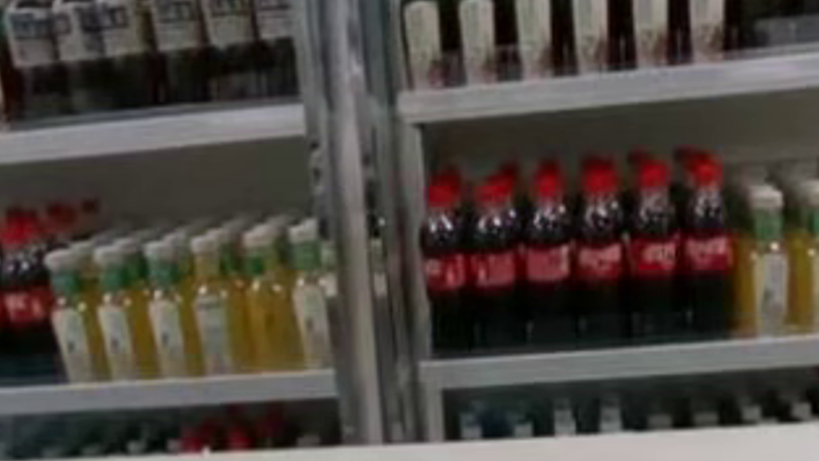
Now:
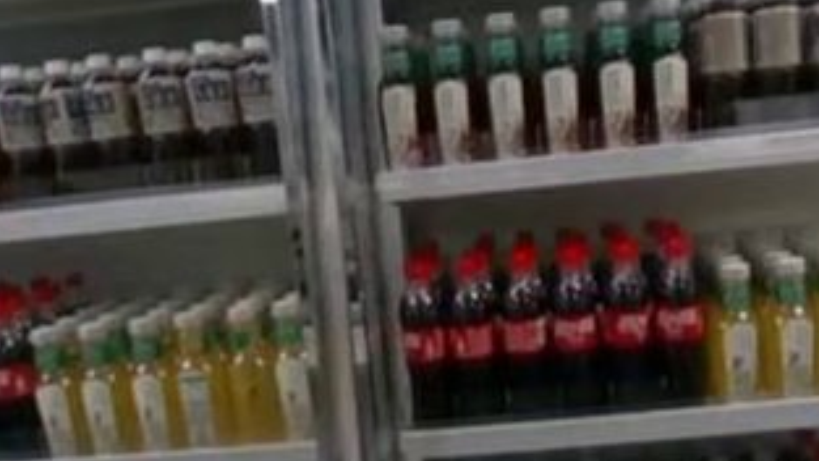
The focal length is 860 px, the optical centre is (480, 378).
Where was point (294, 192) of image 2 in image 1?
[313, 114]
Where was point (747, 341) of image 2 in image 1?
[777, 273]
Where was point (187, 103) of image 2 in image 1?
[202, 18]
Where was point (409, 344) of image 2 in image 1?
[429, 272]
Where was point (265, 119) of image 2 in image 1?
[283, 35]
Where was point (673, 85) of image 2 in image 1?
[709, 1]
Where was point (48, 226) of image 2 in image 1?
[62, 146]
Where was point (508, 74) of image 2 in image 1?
out of view
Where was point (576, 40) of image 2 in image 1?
out of view
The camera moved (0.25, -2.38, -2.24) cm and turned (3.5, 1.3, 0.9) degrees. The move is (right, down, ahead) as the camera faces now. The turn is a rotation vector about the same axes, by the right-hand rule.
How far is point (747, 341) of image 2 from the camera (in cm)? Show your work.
In image 1: (777, 273)
Lens distortion: small
With the camera's turn undone = (777, 273) rotated by (-3.5, -1.3, -0.9) degrees = (752, 322)
Disparity in y = 322 - 341 = -19 px
Pixels from centre = 322 - 378 = -56 px
Depth = (focal length × move down - pixels from centre × move ahead) / disparity = (860 × (-2.38) - (-56) × (-2.24)) / (-19) = (-2046.8 - 125.44) / (-19) = -2172.24 / (-19) = 114.3 cm
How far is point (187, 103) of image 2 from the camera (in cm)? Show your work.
In image 1: (202, 18)
Lens distortion: small
With the camera's turn undone = (202, 18) rotated by (-3.5, -1.3, -0.9) degrees = (182, 80)
Disparity in y = 80 - 103 = -23 px
Pixels from centre = 80 - 378 = -298 px
Depth = (focal length × move down - pixels from centre × move ahead) / disparity = (860 × (-2.38) - (-298) × (-2.24)) / (-23) = (-2046.8 - 667.52) / (-23) = -2714.32 / (-23) = 118.0 cm
